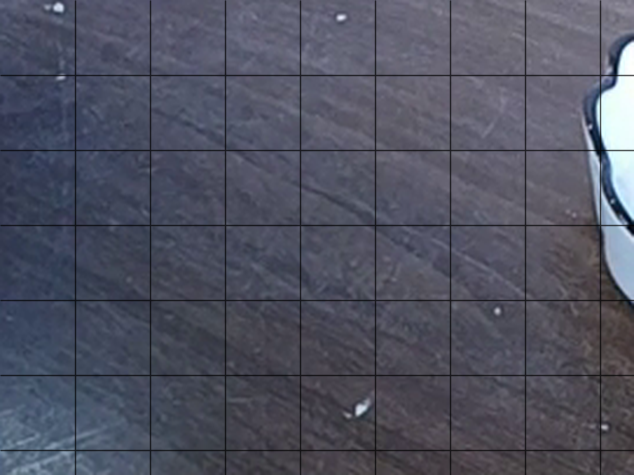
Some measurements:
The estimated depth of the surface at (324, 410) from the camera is 23 cm.
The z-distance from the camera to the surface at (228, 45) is 33 cm.
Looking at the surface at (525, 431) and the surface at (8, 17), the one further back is the surface at (8, 17).
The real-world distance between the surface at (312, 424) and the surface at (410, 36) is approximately 18 cm.
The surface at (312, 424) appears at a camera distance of 23 cm.
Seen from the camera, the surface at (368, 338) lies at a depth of 24 cm.
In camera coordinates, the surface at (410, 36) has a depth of 33 cm.
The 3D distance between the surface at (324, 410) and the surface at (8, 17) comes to 26 cm.
